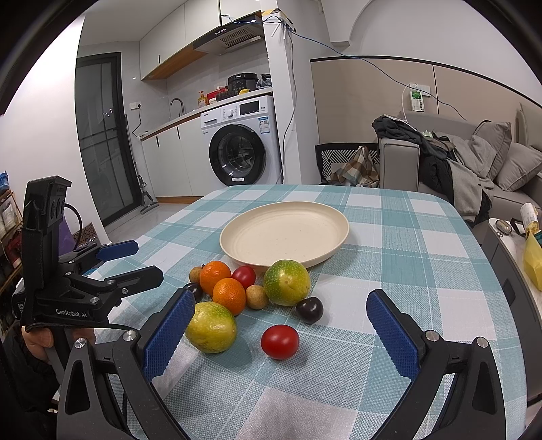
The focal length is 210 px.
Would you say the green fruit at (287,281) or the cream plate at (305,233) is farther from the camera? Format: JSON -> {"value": "cream plate"}
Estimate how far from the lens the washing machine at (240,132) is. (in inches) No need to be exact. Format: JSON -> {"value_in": 49}
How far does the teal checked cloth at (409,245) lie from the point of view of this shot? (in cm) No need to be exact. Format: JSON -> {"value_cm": 27}
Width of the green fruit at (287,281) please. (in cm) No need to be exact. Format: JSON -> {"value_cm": 5}
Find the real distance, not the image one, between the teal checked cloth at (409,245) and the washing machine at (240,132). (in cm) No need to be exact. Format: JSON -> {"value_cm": 129}
